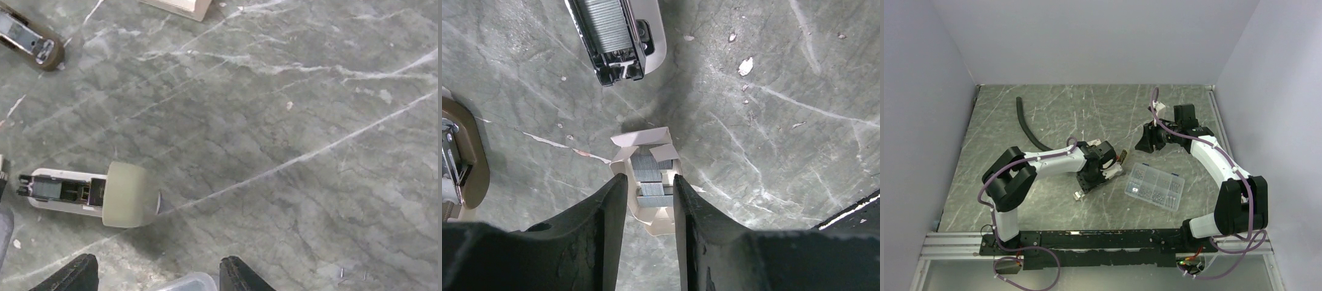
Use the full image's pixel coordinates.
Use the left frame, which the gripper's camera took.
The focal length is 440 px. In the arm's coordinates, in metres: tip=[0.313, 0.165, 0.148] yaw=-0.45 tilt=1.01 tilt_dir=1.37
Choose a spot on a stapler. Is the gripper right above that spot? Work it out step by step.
Stapler: at (92, 195)
Going straight down, the gripper lands at: (247, 258)
Gap right in the picture ≈ -0.096 m
Gap up in the picture ≈ 0.042 m
Picture right, in the arm's axes = (cos(yaw), sin(yaw)) = (cos(-0.45), sin(-0.45)) = (0.900, -0.435)
Picture up, in the arm's axes = (-sin(yaw), cos(yaw)) = (0.435, 0.900)
Move = gap right × picture right + gap up × picture up = -0.096 × (0.900, -0.435) + 0.042 × (0.435, 0.900) = (-0.068, 0.080) m
Target = tip + move = (0.313, 0.165) + (-0.068, 0.080) = (0.245, 0.245) m
Distance to move = √((-0.068)² + 0.080²) = 0.105 m
Lined up (within 0.02 m)? 0.105 ≥ 0.02, so no
